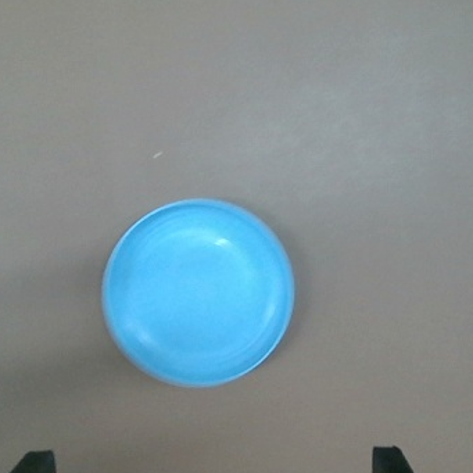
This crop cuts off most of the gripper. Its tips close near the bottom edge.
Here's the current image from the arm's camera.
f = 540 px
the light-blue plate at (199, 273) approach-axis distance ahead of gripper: 0.41m.
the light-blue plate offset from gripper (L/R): 0.04m left.
